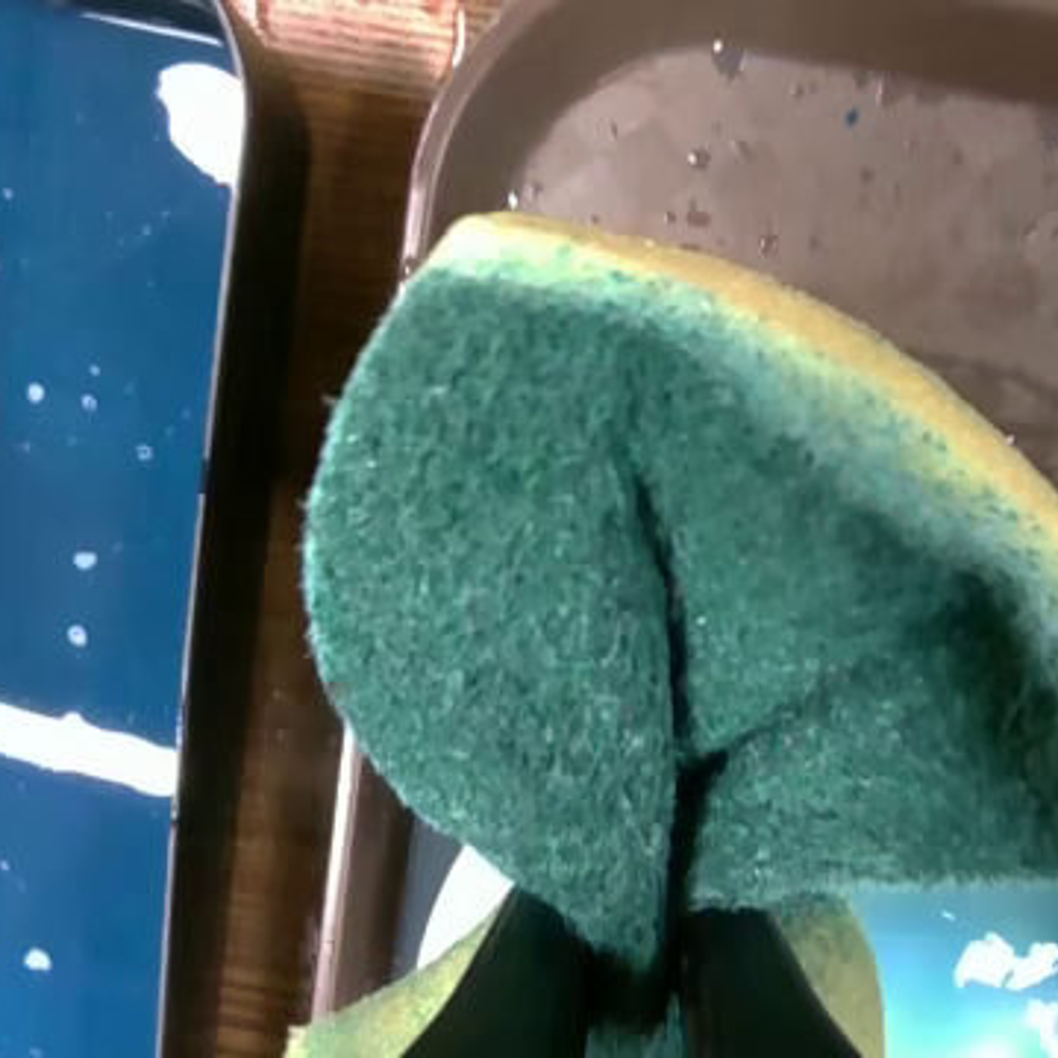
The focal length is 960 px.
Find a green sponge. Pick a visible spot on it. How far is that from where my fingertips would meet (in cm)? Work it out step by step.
Where the fingertips would meet: pixel (633, 869), depth ≈ 9.5 cm
Green sponge: pixel (689, 548), depth ≈ 7.1 cm
Ahead = object depth − fingertip depth = 7.1 − 9.5 = -2.4 cm
Right of the fingertips ≈ 0.4 cm
Down from the fingertips ≈ -3.2 cm
Straight-line distance = √(ahead² + right² + down²) = √((-2.4)² + 0.4² + (-3.2)²) = 4.0 cm
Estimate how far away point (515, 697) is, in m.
0.073
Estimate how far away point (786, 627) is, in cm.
7.1
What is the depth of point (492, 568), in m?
0.072
